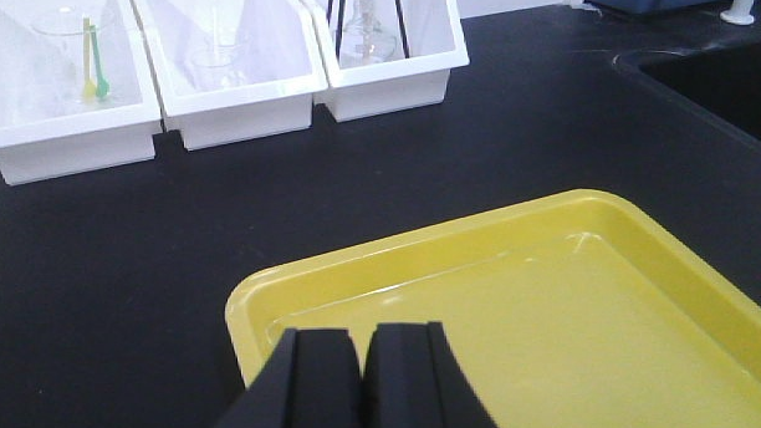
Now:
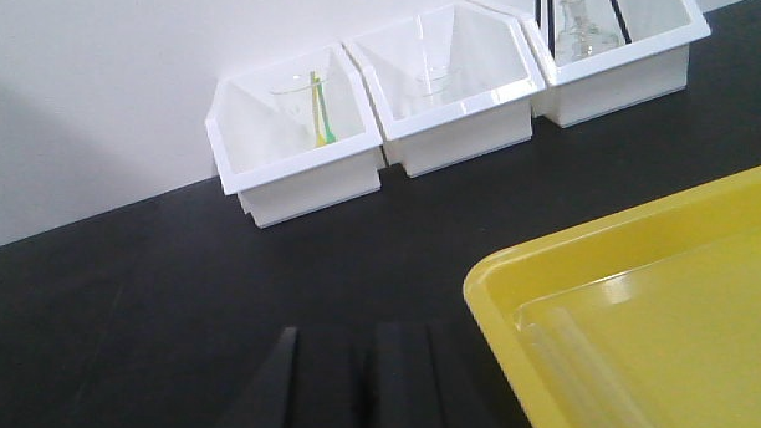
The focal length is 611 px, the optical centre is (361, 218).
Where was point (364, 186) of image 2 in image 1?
[137, 153]
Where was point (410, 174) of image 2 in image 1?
[188, 147]
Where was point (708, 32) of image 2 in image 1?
[466, 62]
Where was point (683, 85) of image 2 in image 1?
[441, 99]
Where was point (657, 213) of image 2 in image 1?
[397, 248]
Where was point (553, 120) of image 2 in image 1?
[331, 112]
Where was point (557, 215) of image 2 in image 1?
[320, 222]
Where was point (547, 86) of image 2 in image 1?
[328, 87]
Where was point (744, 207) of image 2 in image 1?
[461, 247]
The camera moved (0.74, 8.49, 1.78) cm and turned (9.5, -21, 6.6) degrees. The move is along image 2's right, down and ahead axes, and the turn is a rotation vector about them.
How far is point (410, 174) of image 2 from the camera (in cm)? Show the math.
In image 1: (188, 147)
Lens distortion: small
Corrected for the turn = (188, 147) rotated by (-9.5, 21, -6.6) degrees = (416, 257)
Shift in y = 257 - 174 = 83 px
Pixels from centre = 257 - 218 = 39 px
Depth = (focal length * move down - pixels from centre * move ahead) / shift = (611 * 8.49 - 39 * 1.78) / 83 = (5187.39 - 69.42) / 83 = 5117.97 / 83 = 61.7 cm
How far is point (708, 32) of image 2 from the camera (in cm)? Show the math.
In image 1: (466, 62)
Lens distortion: small
Corrected for the turn = (466, 62) rotated by (-9.5, 21, -6.6) degrees = (700, 128)
Shift in y = 128 - 32 = 96 px
Pixels from centre = 128 - 218 = -90 px
Depth = (focal length * move down - pixels from centre * move ahead) / shift = (611 * 8.49 - (-90) * 1.78) / 96 = (5187.39 - (-160.2)) / 96 = 5347.59 / 96 = 55.7 cm
